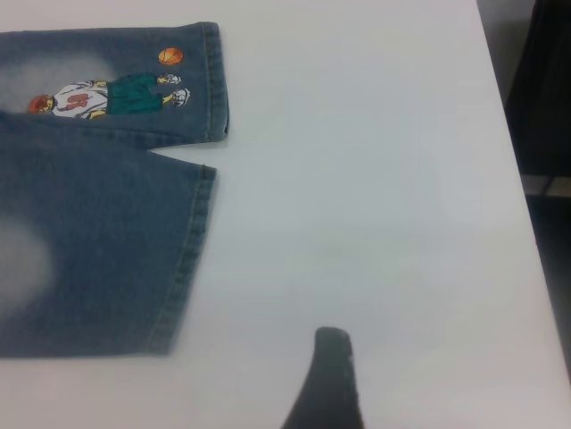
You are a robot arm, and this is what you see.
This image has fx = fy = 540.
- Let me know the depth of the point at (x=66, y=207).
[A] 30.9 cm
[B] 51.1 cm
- B
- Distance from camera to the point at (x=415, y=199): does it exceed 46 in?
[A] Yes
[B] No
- B
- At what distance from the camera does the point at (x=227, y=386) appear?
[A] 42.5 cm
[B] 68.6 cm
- A
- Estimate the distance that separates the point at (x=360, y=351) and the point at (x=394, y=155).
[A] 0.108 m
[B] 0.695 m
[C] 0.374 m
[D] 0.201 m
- D
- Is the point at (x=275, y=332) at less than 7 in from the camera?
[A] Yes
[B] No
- B
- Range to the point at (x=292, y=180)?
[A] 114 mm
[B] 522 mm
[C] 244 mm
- B
